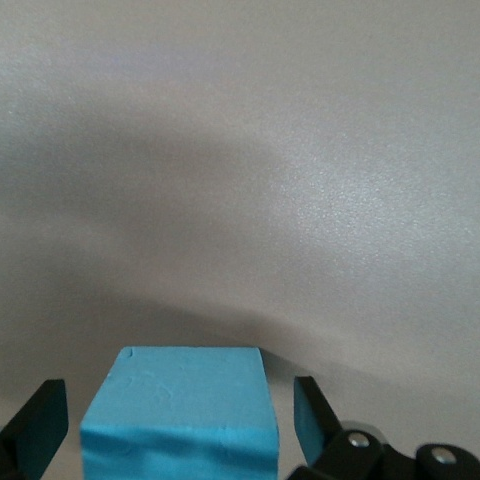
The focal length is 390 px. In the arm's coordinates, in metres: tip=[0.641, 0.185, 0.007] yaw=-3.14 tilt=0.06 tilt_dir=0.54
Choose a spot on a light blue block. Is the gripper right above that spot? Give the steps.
Light blue block: pixel (176, 412)
Spot straight below the gripper: (180, 382)
Gap right in the picture ≈ 0.004 m
Gap up in the picture ≈ 0.011 m (as if seen from straight overhead; perspective puts the point's pixel below the landing spot)
Picture right, in the arm's axes = (cos(yaw), sin(yaw)) = (cos(-3.14), sin(-3.14)) = (-1.000, -0.002)
Picture up, in the arm's axes = (-sin(yaw), cos(yaw)) = (0.002, -1.000)
Move = gap right × picture right + gap up × picture up = 0.004 × (-1.000, -0.002) + 0.011 × (0.002, -1.000) = (-0.004, -0.011) m
Target = tip + move = (0.641, 0.185) + (-0.004, -0.011) = (0.637, 0.174) m
Distance to move = √((-0.004)² + (-0.011)²) = 0.012 m
Lined up (within 0.02 m)? 0.012 < 0.02, so yes
